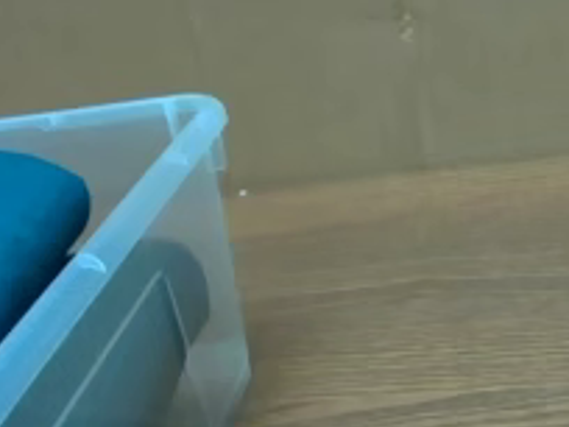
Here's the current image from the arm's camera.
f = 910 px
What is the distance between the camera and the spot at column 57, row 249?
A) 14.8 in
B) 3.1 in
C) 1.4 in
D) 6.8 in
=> A
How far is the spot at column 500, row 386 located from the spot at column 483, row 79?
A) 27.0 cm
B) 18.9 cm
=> A
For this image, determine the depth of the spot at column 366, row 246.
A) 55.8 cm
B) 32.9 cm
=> A
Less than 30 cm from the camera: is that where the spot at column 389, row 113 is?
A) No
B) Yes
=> A
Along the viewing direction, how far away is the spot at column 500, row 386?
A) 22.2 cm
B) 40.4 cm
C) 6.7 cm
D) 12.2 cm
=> B
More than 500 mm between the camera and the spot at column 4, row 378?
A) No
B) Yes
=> A
